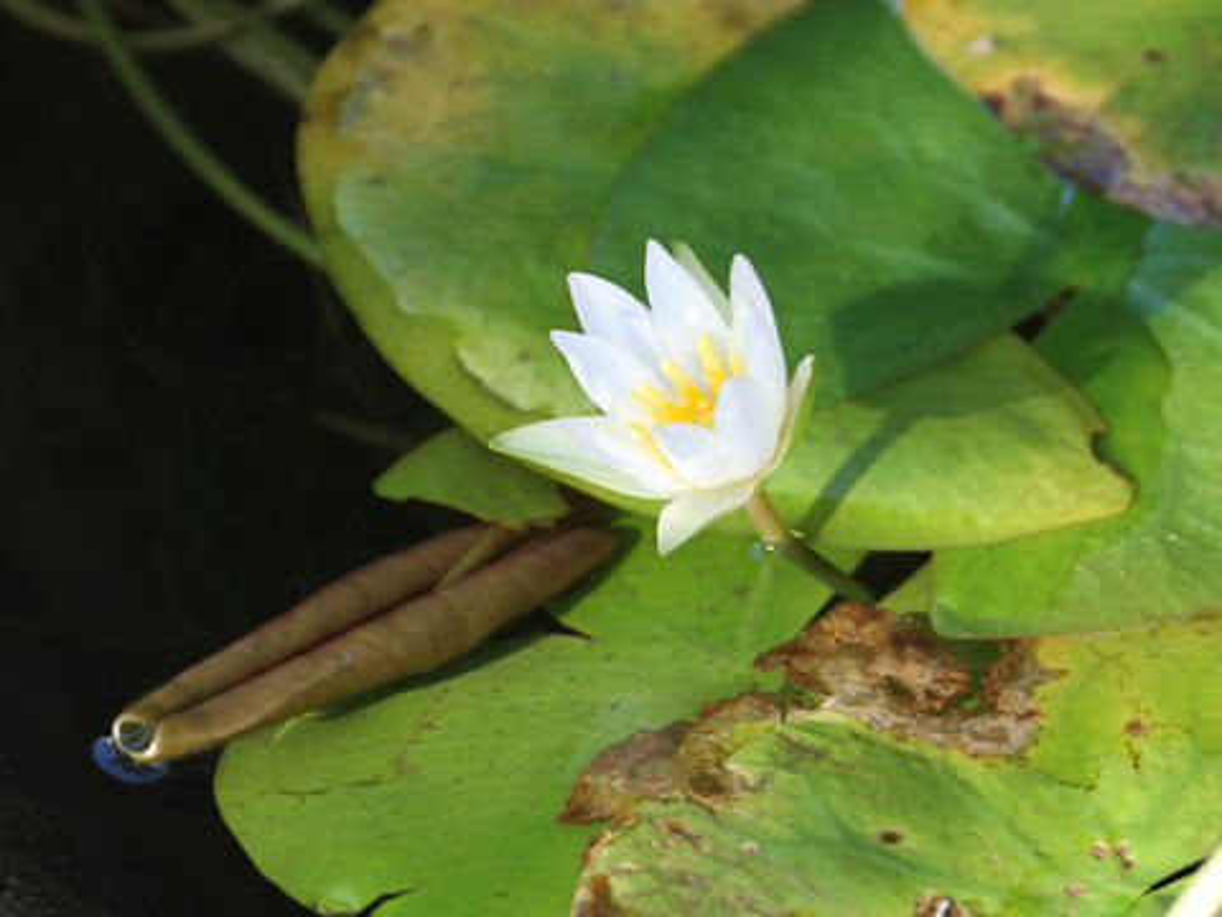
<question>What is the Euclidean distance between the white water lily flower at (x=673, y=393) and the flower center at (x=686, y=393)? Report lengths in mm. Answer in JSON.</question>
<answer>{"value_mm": 3}</answer>
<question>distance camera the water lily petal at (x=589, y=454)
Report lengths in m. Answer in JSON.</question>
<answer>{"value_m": 0.419}</answer>
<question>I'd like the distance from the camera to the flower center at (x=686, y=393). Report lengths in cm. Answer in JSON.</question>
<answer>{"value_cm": 42.4}</answer>
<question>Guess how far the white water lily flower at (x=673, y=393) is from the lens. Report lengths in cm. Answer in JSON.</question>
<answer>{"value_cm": 42.5}</answer>
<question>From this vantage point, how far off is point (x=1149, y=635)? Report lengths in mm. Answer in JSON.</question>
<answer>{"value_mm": 445}</answer>
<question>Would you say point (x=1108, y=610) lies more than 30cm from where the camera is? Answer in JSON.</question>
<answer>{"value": true}</answer>
